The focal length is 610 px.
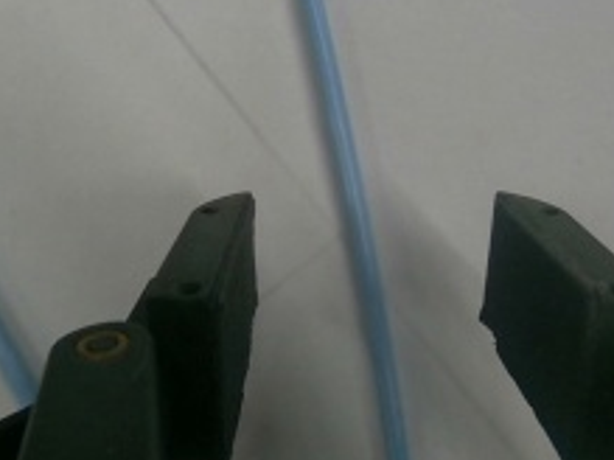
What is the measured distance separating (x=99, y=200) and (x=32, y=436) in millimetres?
81

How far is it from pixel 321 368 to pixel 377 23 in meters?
0.07

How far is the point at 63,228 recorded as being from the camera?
131mm

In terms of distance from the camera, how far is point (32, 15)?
133 millimetres

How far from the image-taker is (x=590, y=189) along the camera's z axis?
0.13 metres

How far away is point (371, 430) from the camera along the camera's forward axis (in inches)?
5.04

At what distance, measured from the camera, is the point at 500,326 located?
0.09 metres

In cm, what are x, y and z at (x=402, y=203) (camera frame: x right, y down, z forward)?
(2.0, -0.6, 13.0)

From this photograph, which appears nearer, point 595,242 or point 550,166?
point 595,242

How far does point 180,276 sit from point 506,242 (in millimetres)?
48

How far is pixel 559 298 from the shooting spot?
7.6 centimetres

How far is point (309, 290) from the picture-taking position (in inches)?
5.10

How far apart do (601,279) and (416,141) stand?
65mm

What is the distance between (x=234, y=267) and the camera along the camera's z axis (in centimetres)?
8.2

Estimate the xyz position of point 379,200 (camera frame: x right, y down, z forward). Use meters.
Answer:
(0.016, -0.006, 0.130)

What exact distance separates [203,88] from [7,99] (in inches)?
1.68

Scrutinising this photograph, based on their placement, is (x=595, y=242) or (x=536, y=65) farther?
(x=536, y=65)

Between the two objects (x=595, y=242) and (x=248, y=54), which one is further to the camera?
(x=248, y=54)

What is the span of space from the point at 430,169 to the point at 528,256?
0.05m

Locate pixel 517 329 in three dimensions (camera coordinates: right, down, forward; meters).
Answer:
(0.030, 0.014, 0.088)

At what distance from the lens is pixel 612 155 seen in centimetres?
13.0
